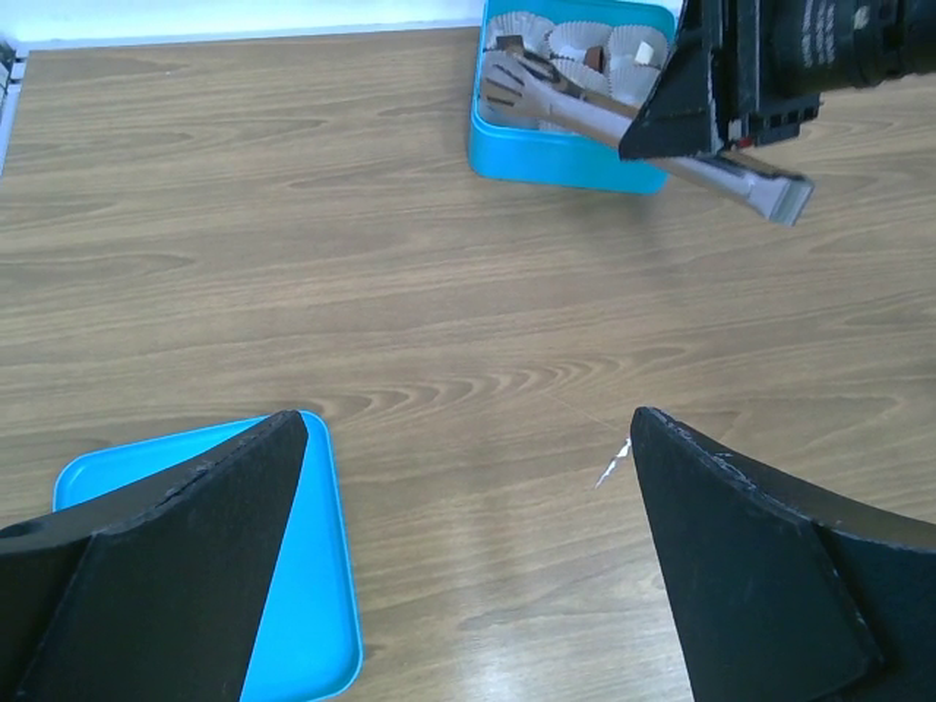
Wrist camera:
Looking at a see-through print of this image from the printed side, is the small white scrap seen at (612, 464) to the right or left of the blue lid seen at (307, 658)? Right.
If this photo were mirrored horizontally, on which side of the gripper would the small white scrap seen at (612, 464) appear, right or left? Left.
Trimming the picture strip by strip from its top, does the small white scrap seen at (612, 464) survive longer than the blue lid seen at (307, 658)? No.
